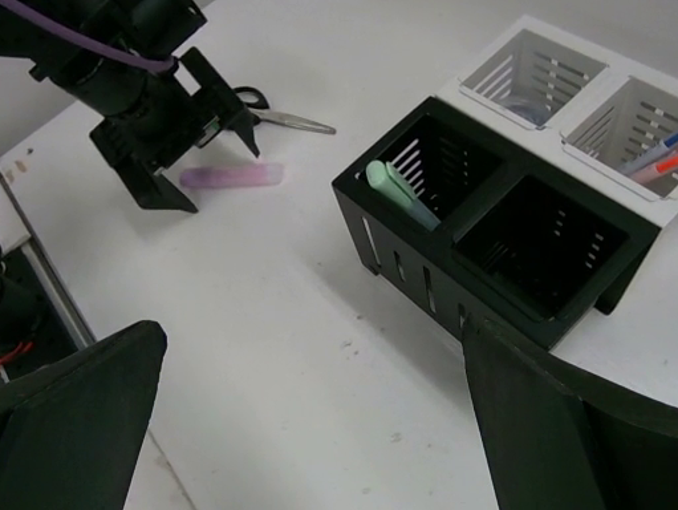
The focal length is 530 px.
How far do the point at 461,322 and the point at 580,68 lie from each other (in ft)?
0.699

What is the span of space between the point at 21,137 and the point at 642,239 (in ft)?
2.597

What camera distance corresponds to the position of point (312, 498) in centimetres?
40.3

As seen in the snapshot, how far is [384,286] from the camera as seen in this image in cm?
47.8

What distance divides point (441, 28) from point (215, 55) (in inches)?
11.63

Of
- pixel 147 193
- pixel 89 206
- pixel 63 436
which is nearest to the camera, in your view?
pixel 63 436

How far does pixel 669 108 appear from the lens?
0.363 metres

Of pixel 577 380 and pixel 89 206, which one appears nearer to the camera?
pixel 577 380

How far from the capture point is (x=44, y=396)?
8.9 cm

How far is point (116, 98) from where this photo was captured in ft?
1.345

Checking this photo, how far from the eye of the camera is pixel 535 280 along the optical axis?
43.3cm

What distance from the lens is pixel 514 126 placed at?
0.373 meters

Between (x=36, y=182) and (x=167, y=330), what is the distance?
1.027ft

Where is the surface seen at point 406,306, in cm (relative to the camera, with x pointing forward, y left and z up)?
(46.4, -5.9, -4.5)

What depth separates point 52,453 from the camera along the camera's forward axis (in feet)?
0.293

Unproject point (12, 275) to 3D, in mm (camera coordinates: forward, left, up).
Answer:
(585, 372, -23)

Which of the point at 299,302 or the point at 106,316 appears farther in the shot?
the point at 106,316

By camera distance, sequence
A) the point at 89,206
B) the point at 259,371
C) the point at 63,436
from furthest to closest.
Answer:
the point at 89,206 → the point at 259,371 → the point at 63,436

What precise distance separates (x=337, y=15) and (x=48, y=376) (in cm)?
67.4

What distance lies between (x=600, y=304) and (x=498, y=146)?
0.158m

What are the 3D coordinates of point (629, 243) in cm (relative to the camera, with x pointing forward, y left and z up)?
(31.1, -17.2, 0.7)

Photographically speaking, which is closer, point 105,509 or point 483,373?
point 105,509

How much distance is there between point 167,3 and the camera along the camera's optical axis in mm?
382
